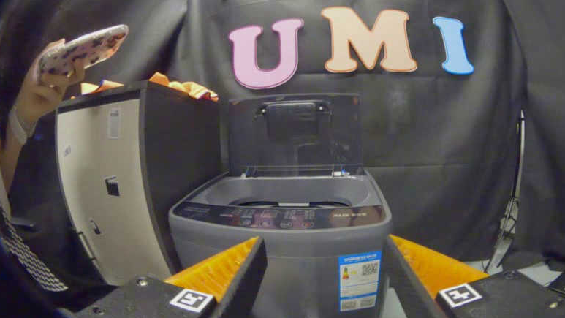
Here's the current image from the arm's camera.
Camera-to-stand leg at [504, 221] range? about 74 centimetres
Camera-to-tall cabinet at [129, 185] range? about 35 centimetres
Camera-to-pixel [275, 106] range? about 58 centimetres
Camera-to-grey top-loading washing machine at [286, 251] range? about 31 centimetres
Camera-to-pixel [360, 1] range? about 71 centimetres
